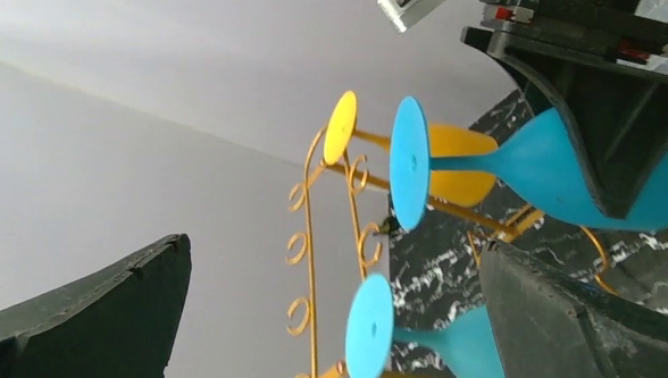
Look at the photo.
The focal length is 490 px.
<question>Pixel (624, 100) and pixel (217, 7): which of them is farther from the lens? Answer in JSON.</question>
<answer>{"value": "pixel (217, 7)"}</answer>
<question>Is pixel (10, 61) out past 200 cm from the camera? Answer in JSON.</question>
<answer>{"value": false}</answer>
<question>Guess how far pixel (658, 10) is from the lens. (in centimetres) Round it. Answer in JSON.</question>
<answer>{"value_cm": 55}</answer>
